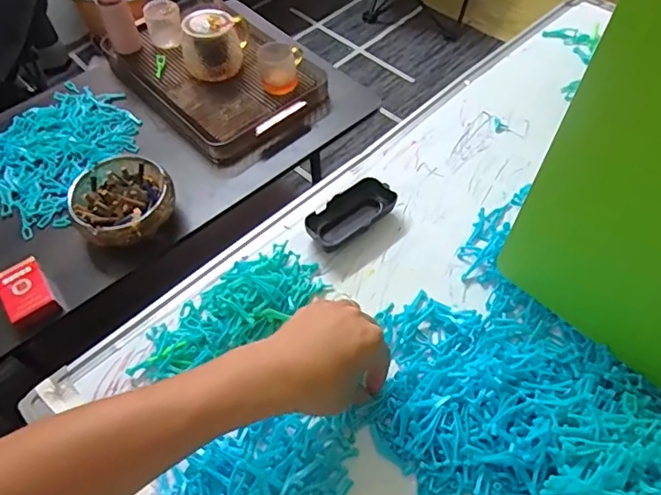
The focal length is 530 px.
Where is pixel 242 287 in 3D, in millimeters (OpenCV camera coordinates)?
(-89, 40, 537)

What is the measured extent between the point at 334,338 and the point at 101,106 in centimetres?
72.3

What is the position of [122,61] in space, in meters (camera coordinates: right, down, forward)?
(-0.378, -0.337, 0.956)

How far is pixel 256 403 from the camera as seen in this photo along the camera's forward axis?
0.365 metres

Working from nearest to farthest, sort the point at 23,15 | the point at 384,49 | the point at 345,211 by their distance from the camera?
the point at 345,211, the point at 23,15, the point at 384,49

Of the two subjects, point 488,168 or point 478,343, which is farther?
point 488,168

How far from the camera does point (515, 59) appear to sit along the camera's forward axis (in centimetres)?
77.5

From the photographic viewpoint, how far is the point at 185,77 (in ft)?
2.946

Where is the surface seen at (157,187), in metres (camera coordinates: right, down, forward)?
(-0.248, -0.086, 0.755)

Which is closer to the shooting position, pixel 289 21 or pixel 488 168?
pixel 488 168

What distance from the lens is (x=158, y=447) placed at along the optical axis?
1.116 feet

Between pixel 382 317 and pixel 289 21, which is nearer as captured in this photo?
pixel 382 317

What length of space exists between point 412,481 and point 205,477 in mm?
175

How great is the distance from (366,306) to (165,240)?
0.365 meters

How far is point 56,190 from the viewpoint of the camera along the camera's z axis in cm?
81.4

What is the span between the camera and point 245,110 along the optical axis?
87.0cm

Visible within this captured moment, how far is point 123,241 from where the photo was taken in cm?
70.5

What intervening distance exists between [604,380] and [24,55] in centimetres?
119.5

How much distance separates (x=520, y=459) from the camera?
429mm

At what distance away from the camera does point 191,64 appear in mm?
890

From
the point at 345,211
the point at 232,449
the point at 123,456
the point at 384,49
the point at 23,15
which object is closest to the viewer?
the point at 123,456

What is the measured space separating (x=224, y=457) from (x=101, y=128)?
642 millimetres

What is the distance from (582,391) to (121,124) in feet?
2.584
